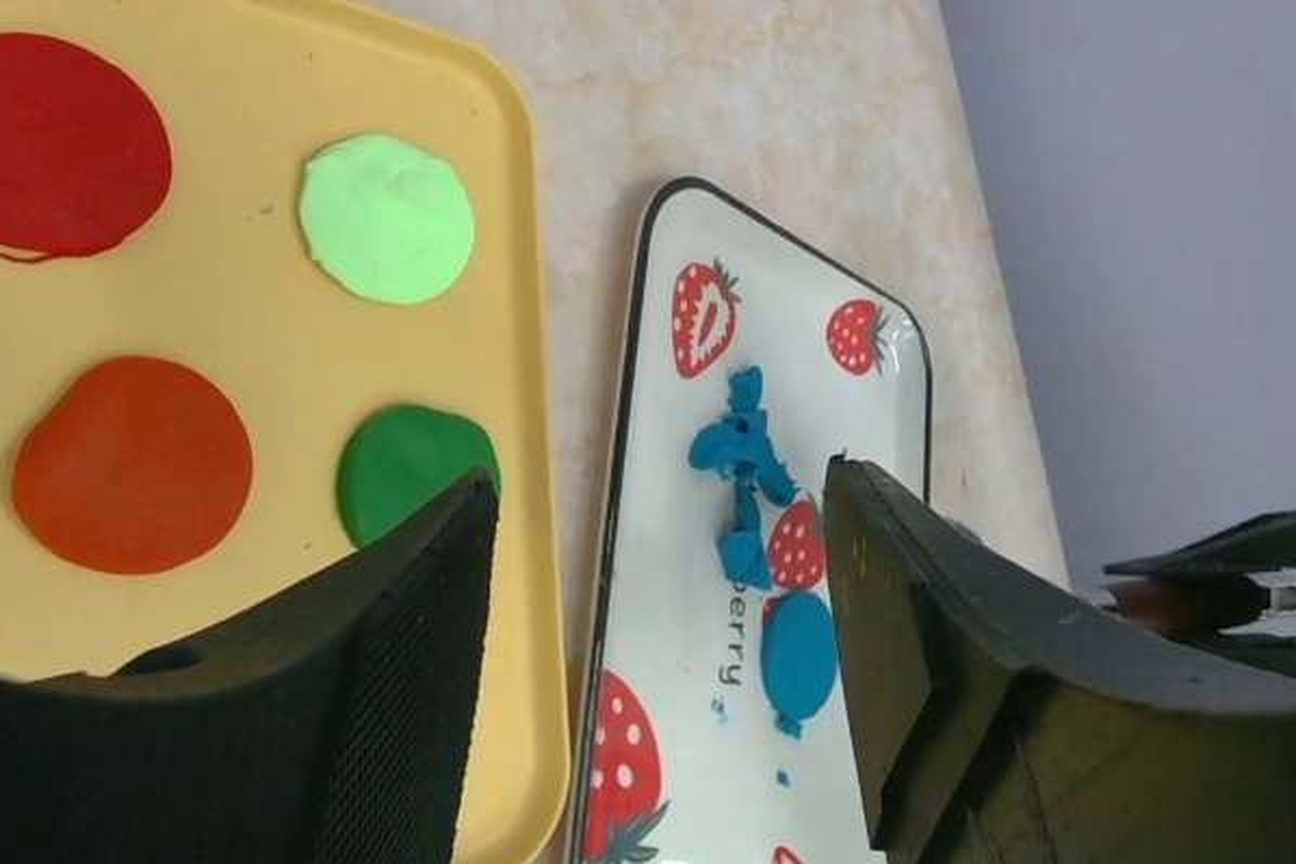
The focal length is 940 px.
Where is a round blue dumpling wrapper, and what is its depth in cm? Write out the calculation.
Position in the image: (796, 633)
Edges: (798, 592), (798, 732)
Span in the image = 732 - 592 = 140 px
Real span ≈ 6.9 cm
Depth = focal length * real span / span in the image = 940 * 6.9 / 140 = 46.3 cm
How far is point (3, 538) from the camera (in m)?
0.24
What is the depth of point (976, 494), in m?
0.65
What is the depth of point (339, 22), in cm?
32.6
